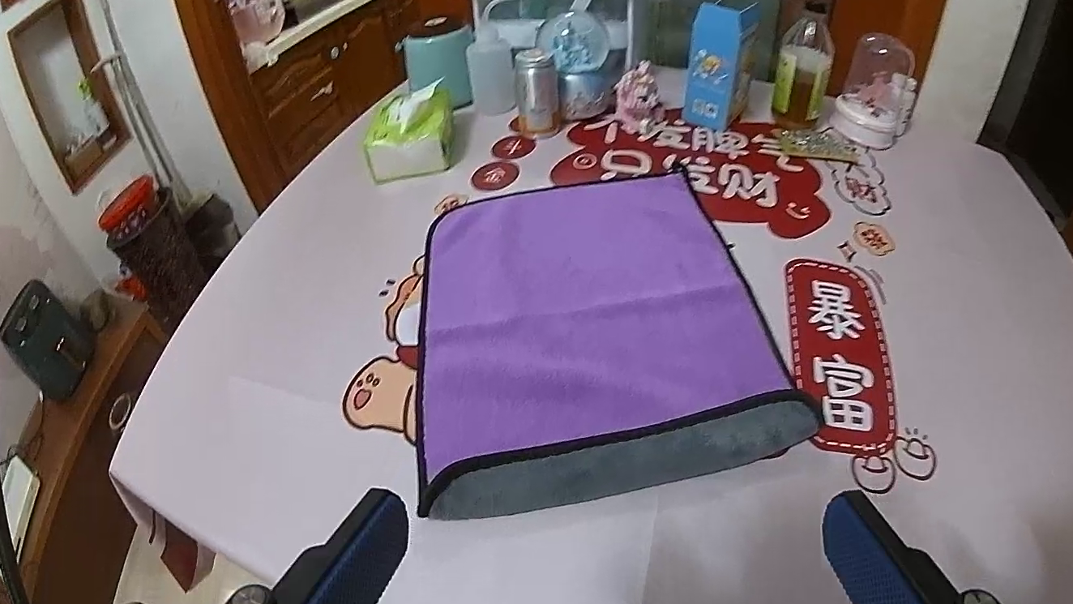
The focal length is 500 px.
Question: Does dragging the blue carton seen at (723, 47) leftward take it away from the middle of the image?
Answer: no

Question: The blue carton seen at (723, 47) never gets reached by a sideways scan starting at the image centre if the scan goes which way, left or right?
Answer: left

